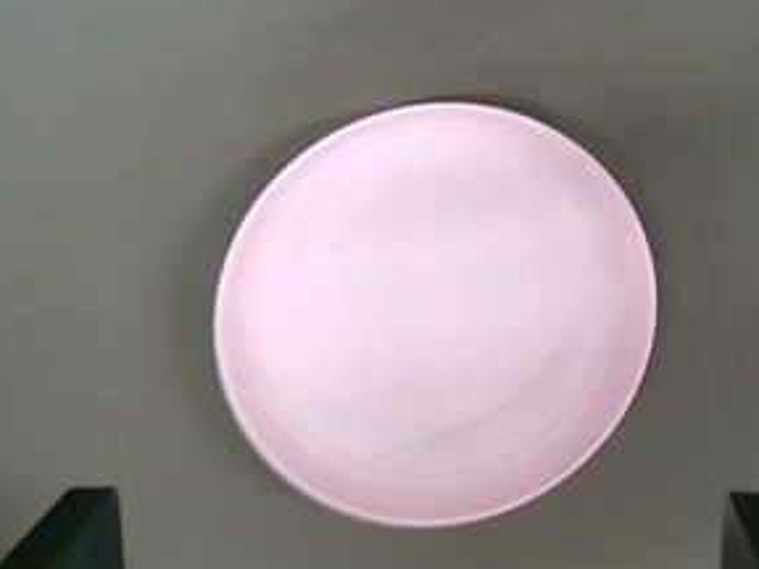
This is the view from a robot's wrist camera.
What's the minimum gripper opening that fits around the pink plate? Approximately 20.0 centimetres
Please report the distance between the lens and the pink plate. Approximately 47.8 centimetres
